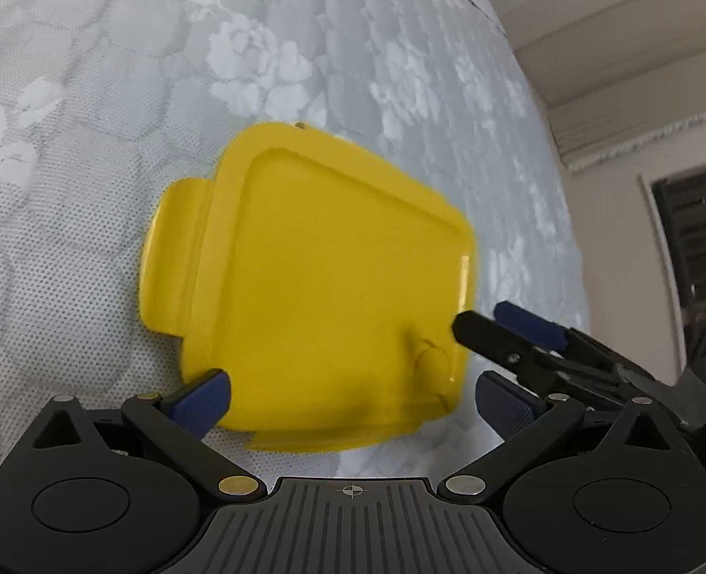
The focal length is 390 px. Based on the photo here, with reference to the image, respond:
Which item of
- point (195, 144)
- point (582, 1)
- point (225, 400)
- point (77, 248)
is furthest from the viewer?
point (582, 1)

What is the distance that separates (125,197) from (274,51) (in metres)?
0.196

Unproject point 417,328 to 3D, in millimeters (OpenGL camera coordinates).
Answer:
(40, -26, -235)

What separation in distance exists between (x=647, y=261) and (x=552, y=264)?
112.0 centimetres

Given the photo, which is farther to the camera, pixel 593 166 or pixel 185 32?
pixel 593 166

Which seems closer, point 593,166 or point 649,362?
point 649,362

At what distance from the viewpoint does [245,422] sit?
162 millimetres

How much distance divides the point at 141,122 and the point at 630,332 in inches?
69.17

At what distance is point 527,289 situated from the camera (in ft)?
1.718

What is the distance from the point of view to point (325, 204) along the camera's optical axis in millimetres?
197

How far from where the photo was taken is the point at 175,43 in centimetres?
22.2

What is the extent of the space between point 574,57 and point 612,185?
0.595 metres

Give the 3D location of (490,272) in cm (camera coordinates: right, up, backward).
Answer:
(16.8, 1.8, -45.5)

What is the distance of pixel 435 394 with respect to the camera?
241 mm

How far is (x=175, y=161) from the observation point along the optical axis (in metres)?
0.213

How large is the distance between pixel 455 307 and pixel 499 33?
3.474 ft

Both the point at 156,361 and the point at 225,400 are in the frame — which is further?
the point at 156,361

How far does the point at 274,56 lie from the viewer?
0.946ft

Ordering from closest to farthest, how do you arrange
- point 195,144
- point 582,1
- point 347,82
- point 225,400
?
point 225,400, point 195,144, point 347,82, point 582,1

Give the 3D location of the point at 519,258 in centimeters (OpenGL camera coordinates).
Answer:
(24.6, 4.1, -53.1)

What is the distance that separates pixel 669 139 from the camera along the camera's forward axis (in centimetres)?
119.1

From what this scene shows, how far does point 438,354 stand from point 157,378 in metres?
0.169

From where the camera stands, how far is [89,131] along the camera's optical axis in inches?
6.84
